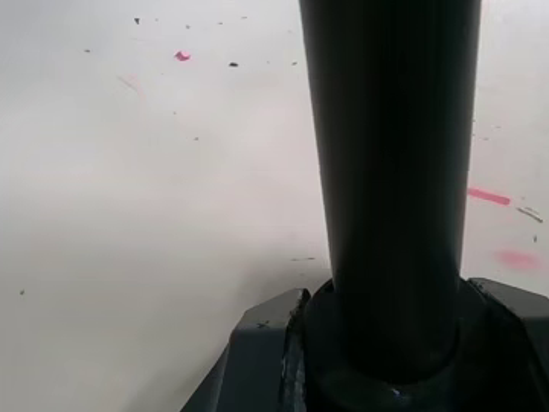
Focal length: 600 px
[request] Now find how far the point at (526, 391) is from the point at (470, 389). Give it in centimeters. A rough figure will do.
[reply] 1 centimeter
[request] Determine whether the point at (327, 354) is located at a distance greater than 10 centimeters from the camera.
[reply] No
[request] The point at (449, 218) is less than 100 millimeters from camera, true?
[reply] Yes
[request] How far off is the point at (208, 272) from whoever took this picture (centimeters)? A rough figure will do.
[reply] 12 centimeters
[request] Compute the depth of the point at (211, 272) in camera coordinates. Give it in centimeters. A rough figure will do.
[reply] 12 centimeters
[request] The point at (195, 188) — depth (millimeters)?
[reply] 139 millimeters
